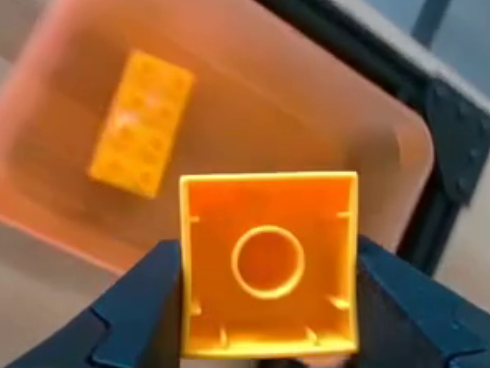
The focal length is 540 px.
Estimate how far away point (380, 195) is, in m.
0.283
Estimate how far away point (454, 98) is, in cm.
32.4
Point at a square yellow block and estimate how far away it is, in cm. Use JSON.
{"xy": [268, 264], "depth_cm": 9.6}
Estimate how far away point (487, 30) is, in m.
1.531
